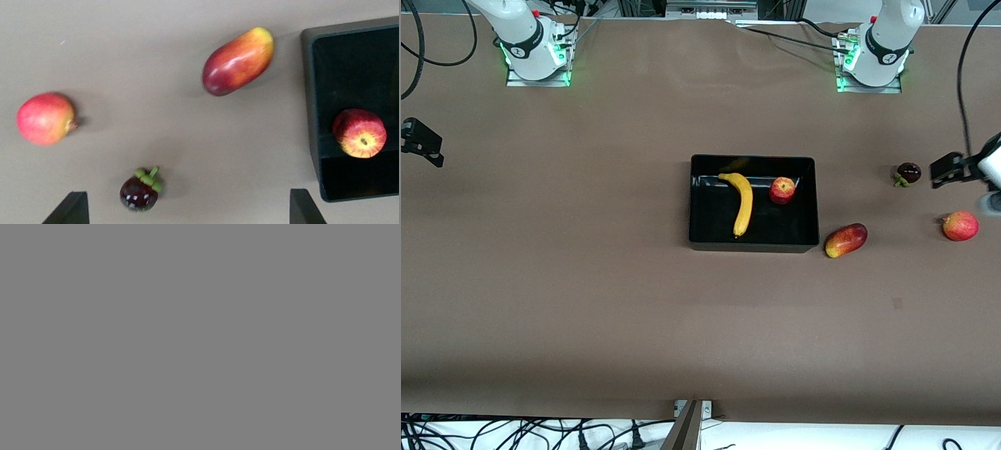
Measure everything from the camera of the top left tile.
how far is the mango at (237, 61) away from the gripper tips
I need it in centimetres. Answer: approximately 31.8 centimetres
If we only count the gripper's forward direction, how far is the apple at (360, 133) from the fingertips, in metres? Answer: approximately 0.320 metres
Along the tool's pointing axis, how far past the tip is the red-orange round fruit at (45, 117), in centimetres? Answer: approximately 33.0 centimetres
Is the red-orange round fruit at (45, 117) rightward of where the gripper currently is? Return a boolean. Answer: false
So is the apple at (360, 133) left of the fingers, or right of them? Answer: right
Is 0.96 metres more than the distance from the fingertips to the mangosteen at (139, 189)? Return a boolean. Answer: true
